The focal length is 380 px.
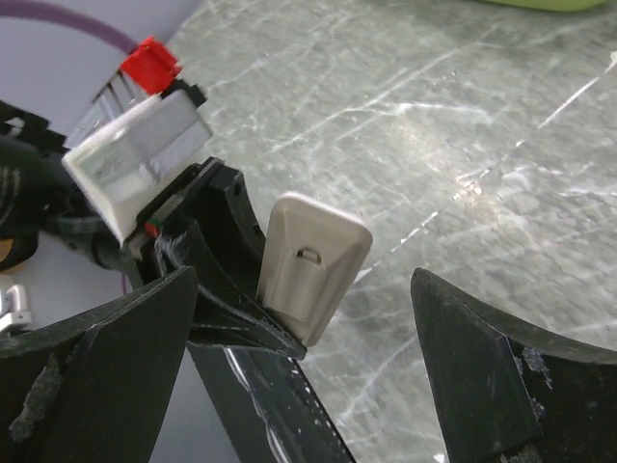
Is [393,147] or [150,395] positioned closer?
[150,395]

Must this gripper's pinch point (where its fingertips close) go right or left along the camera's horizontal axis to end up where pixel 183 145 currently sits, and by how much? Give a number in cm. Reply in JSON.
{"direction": "left", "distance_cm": 5.1}

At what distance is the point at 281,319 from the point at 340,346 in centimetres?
18.2

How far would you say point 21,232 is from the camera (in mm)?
200

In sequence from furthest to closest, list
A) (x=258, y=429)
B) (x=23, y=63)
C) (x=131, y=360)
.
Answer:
(x=23, y=63) > (x=258, y=429) > (x=131, y=360)

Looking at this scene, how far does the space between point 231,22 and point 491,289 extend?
503 mm

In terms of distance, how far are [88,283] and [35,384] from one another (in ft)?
1.991

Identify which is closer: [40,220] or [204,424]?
[40,220]

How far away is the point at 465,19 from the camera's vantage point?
1.291ft

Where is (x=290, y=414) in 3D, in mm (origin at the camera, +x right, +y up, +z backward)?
(-27, -195, -399)

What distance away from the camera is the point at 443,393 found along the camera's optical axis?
0.363 feet

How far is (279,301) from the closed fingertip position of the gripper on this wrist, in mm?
74

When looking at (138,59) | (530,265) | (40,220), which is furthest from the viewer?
(530,265)

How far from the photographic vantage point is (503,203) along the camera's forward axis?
0.346 m

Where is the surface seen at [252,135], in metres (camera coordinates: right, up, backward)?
(-0.083, 0.123, -0.496)

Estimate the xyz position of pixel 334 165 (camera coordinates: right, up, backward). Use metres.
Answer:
(0.021, 0.073, -0.433)

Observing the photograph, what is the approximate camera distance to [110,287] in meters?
0.562

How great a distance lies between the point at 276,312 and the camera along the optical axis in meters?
0.226

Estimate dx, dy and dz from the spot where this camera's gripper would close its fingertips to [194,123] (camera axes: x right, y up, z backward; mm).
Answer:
(-46, 63, -11)

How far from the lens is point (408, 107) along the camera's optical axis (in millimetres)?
404

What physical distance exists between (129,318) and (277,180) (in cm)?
37.7

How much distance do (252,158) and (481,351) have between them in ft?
1.434

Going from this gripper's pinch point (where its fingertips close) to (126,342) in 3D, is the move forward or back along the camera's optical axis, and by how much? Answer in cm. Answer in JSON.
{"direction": "back", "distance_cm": 5.3}

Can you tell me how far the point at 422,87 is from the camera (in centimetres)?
40.1

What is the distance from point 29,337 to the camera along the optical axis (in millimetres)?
80

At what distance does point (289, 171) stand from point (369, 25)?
0.196 metres

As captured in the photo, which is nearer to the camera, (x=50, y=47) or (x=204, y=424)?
(x=204, y=424)
